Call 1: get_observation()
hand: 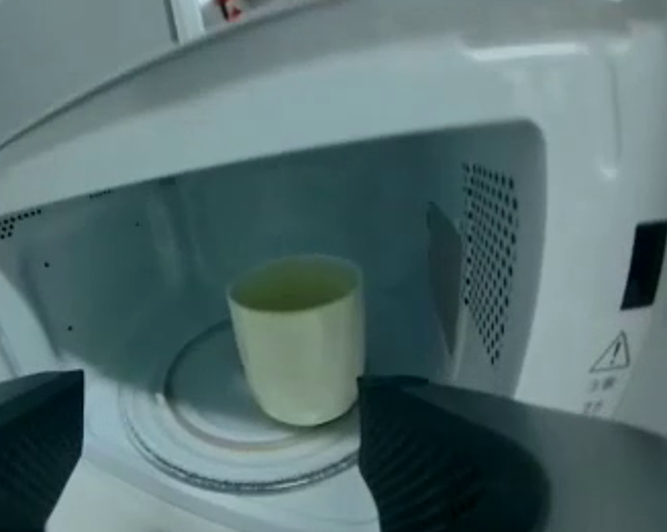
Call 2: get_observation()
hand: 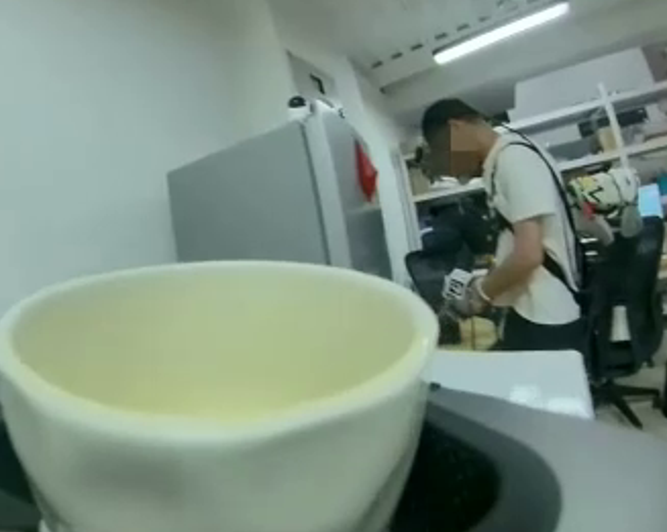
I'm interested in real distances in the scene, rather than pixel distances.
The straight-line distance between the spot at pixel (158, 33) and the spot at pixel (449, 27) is 265.4 centimeters.
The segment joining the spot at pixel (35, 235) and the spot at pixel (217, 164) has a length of 56.7 centimeters.
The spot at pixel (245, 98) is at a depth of 136.8 centimeters.
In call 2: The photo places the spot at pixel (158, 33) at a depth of 92.9 centimeters.
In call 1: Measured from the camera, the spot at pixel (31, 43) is 31.2 centimeters away.
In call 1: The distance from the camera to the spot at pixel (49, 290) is 17.5 centimeters.
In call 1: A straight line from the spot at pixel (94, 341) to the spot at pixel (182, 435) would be 12.6 centimeters long.
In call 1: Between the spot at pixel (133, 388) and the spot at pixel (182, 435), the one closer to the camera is the spot at pixel (182, 435).
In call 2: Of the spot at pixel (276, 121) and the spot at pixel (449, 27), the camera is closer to the spot at pixel (276, 121).
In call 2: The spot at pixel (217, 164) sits 77.9 centimeters from the camera.
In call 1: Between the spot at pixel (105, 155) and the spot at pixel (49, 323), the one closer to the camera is the spot at pixel (105, 155).
